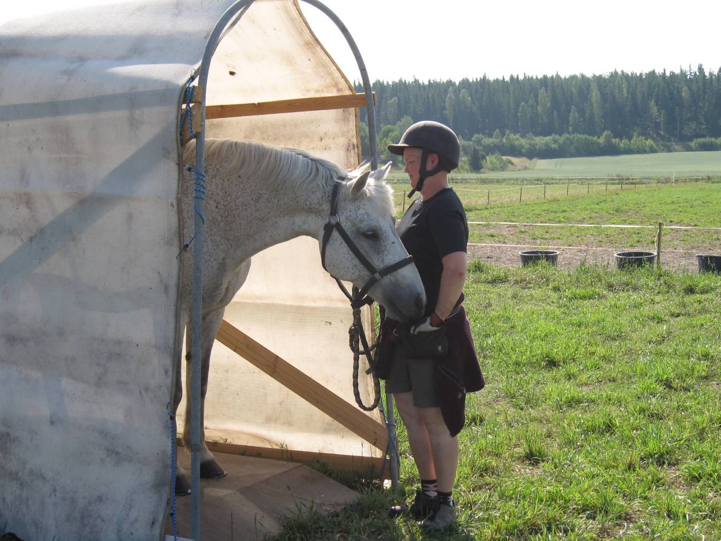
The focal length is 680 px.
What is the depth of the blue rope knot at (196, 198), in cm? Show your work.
Endpoints: (194, 167), (204, 223)
Real size ≈ 24.5 cm
Size in the image = √((204 − 194)² + (223 − 167)²) = 57 px
Depth = focal length × real size / size in the image = 680 × 24.5 / 57 = 292.3 cm
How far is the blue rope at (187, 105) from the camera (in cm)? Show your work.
Endpoints: (188, 78), (187, 142)
Real size ≈ 26.5 cm
Size in the image = √((188 − 187)² + (142 − 78)²) = 64 px
Depth = focal length × real size / size in the image = 680 × 26.5 / 64 = 281.6 cm
